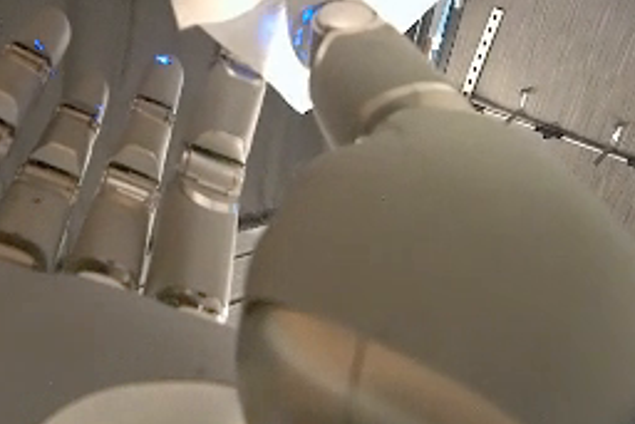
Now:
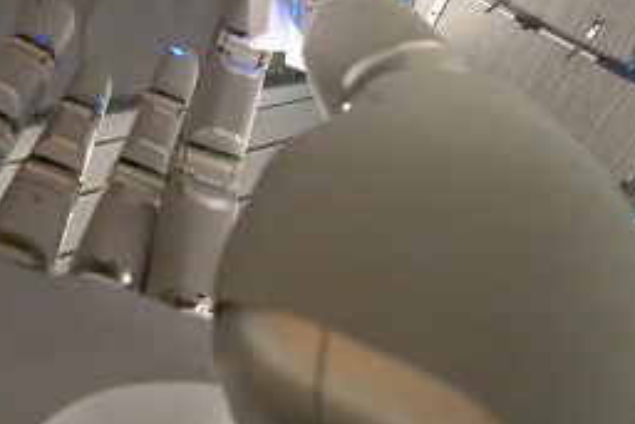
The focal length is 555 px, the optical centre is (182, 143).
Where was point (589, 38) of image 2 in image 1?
[614, 141]
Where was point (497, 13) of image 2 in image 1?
[515, 125]
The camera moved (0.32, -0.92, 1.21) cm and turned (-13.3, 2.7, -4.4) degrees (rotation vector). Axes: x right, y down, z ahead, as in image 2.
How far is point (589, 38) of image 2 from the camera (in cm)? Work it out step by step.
In image 1: (614, 141)
Lens distortion: small, but non-square pixels can throw off triangulation
Depth by eye ≈ 162.6 cm
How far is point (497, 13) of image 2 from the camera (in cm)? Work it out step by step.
In image 1: (515, 125)
Lens distortion: small, but non-square pixels can throw off triangulation
Depth by eye ≈ 183.4 cm
